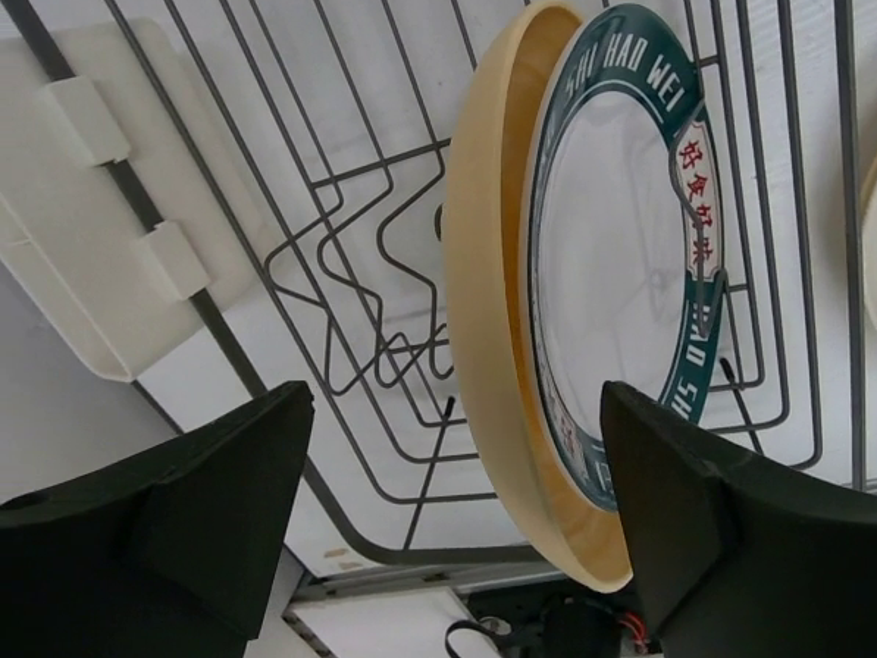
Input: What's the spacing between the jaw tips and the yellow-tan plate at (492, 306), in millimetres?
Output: 34
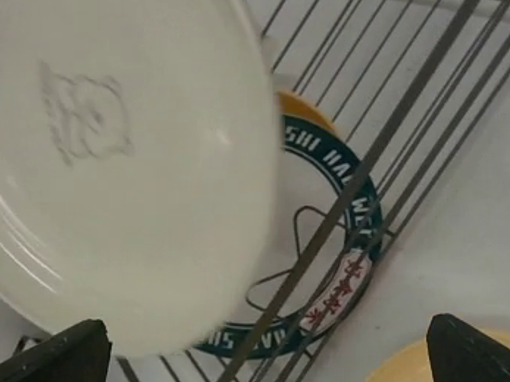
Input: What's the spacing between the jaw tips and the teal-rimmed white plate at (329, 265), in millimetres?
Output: 290
